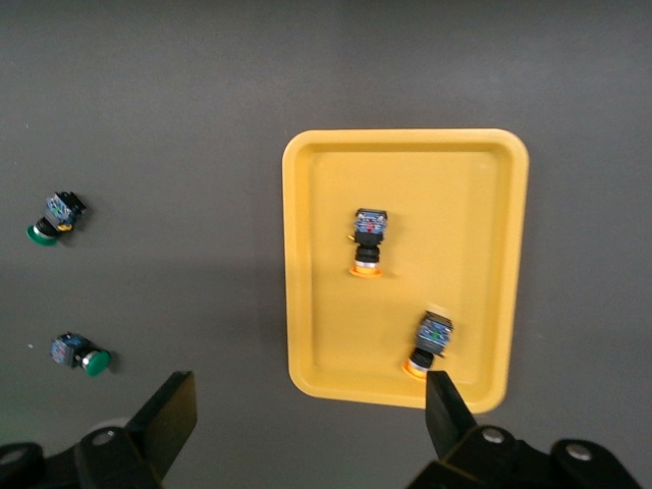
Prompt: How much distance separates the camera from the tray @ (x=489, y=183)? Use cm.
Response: 44.1 cm

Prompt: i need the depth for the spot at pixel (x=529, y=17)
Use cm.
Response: 40.2 cm

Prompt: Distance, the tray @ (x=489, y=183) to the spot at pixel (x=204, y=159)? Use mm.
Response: 349 mm

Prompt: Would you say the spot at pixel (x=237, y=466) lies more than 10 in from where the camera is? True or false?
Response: true

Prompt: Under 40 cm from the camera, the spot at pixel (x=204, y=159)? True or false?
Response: false

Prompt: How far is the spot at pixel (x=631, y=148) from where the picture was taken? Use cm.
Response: 40.9 cm

